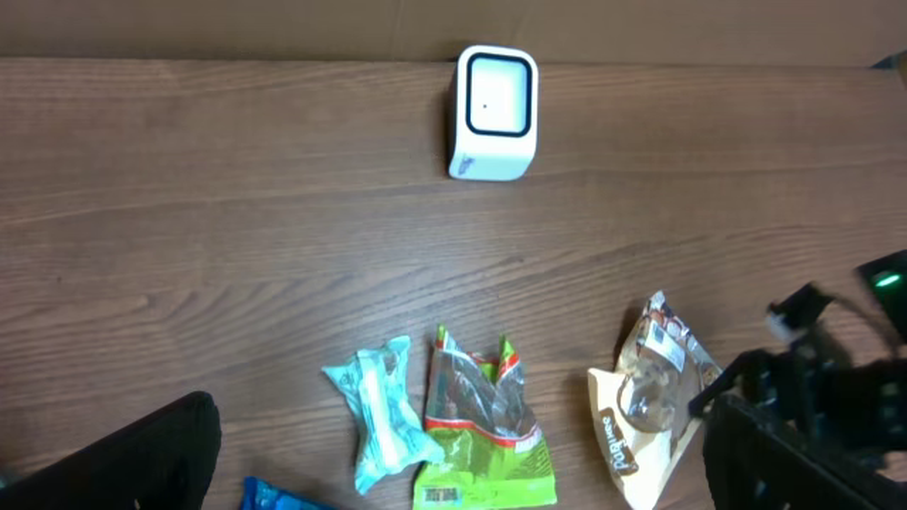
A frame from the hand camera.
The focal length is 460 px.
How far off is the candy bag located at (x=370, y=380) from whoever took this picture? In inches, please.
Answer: about 16.0 in
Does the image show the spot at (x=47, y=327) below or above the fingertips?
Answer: above
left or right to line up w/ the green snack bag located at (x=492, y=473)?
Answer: right
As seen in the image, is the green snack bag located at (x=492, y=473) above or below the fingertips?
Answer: below
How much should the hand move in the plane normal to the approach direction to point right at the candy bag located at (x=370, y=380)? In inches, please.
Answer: 3.0 in left and 8.1 in down
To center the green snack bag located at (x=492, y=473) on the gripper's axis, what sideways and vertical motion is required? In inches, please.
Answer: 1.4 in right and 11.8 in down
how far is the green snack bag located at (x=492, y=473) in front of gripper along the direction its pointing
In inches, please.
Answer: about 8.8 in
